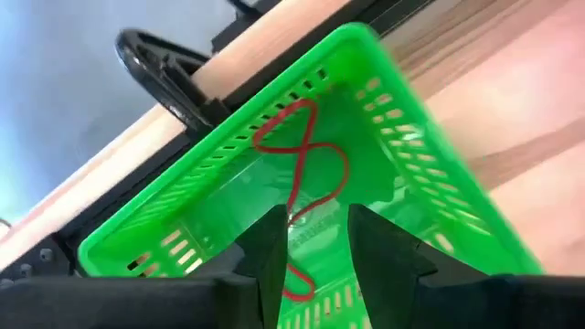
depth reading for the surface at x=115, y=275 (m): 0.138
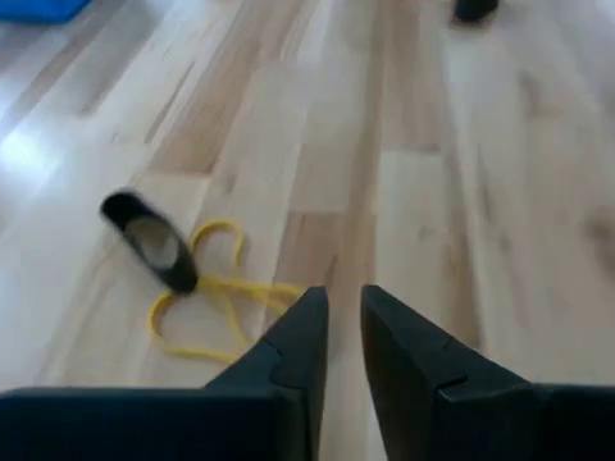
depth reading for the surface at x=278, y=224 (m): 0.201
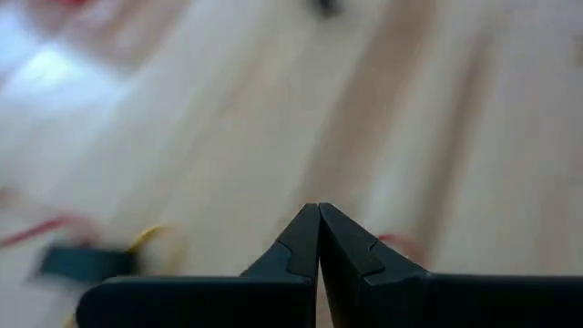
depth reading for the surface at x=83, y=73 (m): 0.213
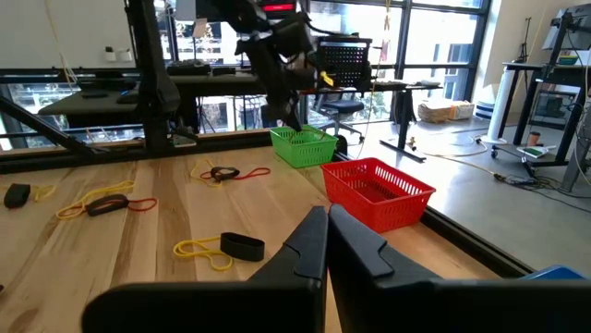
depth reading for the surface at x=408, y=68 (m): 4.572
